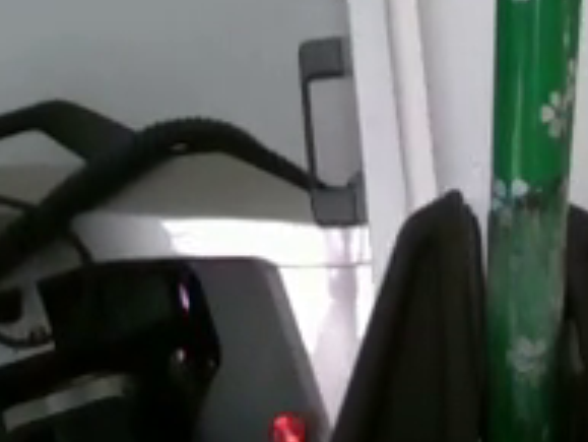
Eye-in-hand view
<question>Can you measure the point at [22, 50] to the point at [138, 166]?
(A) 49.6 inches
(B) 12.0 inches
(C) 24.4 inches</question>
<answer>B</answer>
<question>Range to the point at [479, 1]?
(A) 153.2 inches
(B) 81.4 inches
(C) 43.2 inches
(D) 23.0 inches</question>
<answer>D</answer>
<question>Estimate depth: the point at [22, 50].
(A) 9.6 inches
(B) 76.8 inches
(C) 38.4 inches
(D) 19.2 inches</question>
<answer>C</answer>
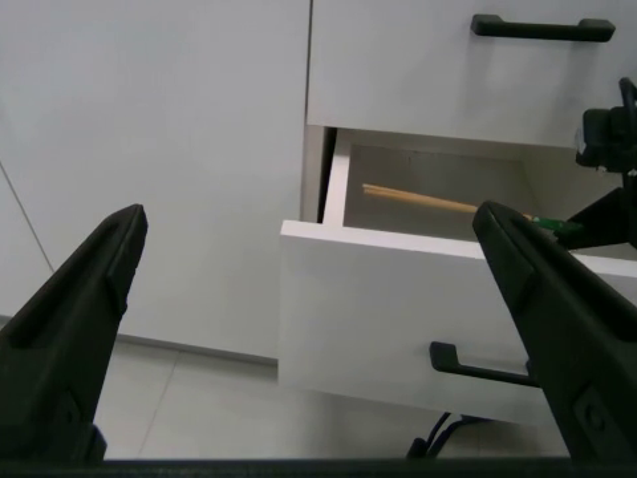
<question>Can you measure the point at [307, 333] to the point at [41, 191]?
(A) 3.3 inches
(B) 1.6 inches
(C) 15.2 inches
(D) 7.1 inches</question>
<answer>C</answer>
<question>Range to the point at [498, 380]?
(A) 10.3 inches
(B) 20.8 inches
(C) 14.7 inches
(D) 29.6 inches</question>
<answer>C</answer>
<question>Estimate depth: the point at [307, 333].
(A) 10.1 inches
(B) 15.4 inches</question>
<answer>B</answer>
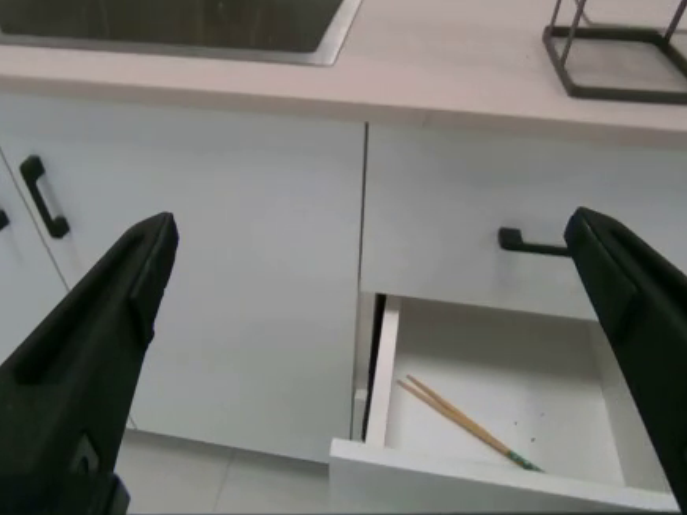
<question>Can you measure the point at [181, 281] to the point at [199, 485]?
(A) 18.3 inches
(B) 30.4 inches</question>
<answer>A</answer>
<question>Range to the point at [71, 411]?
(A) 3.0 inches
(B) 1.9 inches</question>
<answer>A</answer>
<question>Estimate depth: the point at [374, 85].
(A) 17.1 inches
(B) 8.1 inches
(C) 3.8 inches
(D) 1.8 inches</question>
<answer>A</answer>
